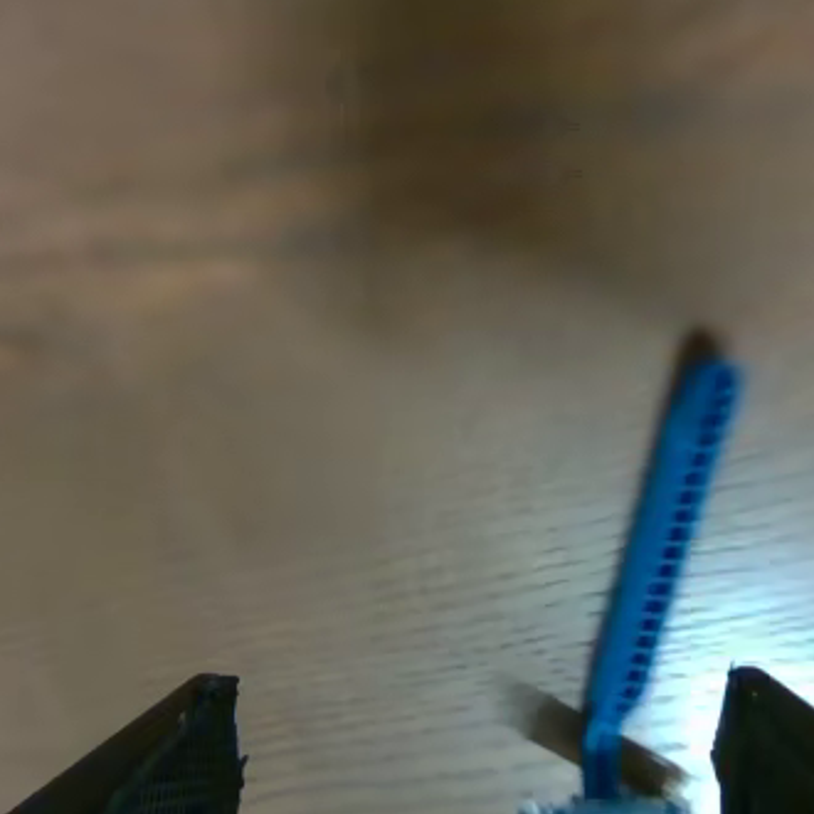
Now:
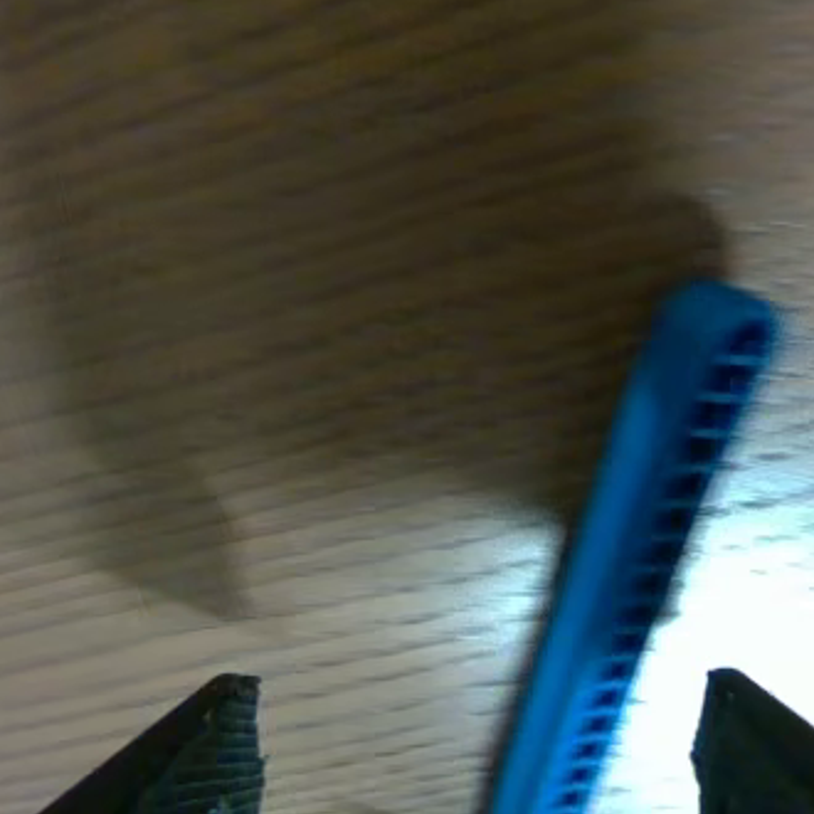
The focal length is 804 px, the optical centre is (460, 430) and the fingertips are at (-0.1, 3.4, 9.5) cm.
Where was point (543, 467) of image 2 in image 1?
[622, 461]
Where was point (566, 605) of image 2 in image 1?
[634, 551]
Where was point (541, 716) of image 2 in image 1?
[620, 622]
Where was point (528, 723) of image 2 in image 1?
[614, 626]
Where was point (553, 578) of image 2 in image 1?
[630, 529]
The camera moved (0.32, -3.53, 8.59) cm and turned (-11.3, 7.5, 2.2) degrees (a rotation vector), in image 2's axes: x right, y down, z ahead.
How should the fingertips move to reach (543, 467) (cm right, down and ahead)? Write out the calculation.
Same point in image 1: (622, 461)
Lens distortion: small
Without the rotation = (622, 461) rotated by (11.3, -7.5, -2.2) degrees = (514, 298)
Parallax in y = 298 - 467 = -169 px
Pixels from centre = 298 - 430 = -132 px
Depth = (focal length · move down - pixels from centre · move ahead) / parallax = (804 · (-3.53) - (-132) · 8.59) / (-169) = (-2838.12 - (-1133.88)) / (-169) = -1704.24 / (-169) = 10.1 cm
Right of the camera = (x - centre x) · depth / focal length = (543 - 460) · 10.1 / 804 = 1.0 cm
Down from the camera = (y - centre y) · depth / focal length = (467 - 430) · 10.1 / 804 = 0.5 cm
From the fingertips = (right, down, depth) - fingertips = (1.0, 0.5, 10.1) - (-0.1, 3.4, 9.5) = (1.1, -2.9, 0.6) cm
Between the fingers? no
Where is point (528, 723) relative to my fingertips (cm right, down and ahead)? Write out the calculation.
Same point in image 1: (614, 626)
Lens distortion: small
Without the rotation = (614, 626) rotated by (11.3, -7.5, -2.2) degrees = (508, 458)
Parallax in y = 458 - 723 = -265 px
Pixels from centre = 458 - 430 = 28 px
Depth = (focal length · move down - pixels from centre · move ahead) / parallax = (804 · (-3.53) - 28 · 8.59) / (-265) = (-2838.12 - 240.52) / (-265) = -3078.64 / (-265) = 11.6 cm
Right of the camera = (x - centre x) · depth / focal length = (528 - 460) · 11.6 / 804 = 1.0 cm
Down from the camera = (y - centre y) · depth / focal length = (723 - 430) · 11.6 / 804 = 4.2 cm
From the fingertips = (right, down, depth) - fingertips = (1.0, 4.2, 11.6) - (-0.1, 3.4, 9.5) = (1.1, 0.8, 2.1) cm
Between the fingers? maybe
